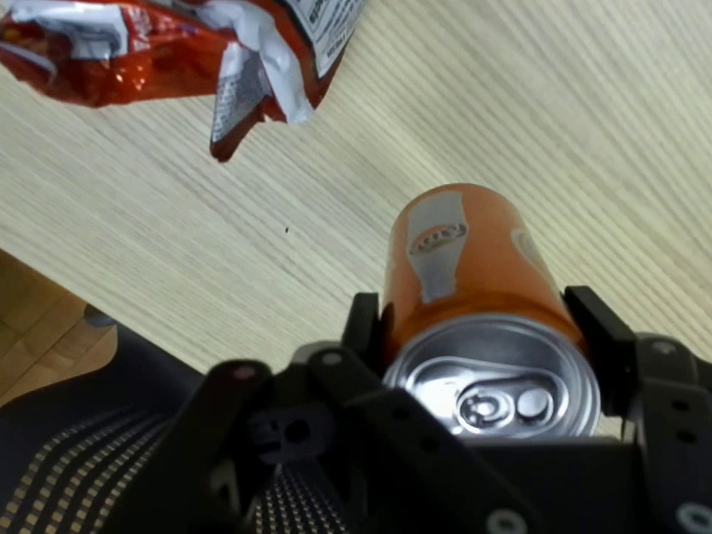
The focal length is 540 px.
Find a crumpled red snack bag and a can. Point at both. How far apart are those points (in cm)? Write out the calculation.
Crumpled red snack bag: pixel (166, 55), depth ≈ 19.9 cm
Can: pixel (478, 256), depth ≈ 14.8 cm
Offset in the image plane ≈ 12.8 cm
Depth offset = 19.9 - 14.8 = 5.1 cm
Total distance = sqrt(offset in the image plane^2 + depth offset^2) = sqrt(12.8^2 + 5.1^2) = 13.8 cm
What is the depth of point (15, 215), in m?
0.293
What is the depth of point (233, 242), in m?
0.306
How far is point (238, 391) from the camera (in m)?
0.109
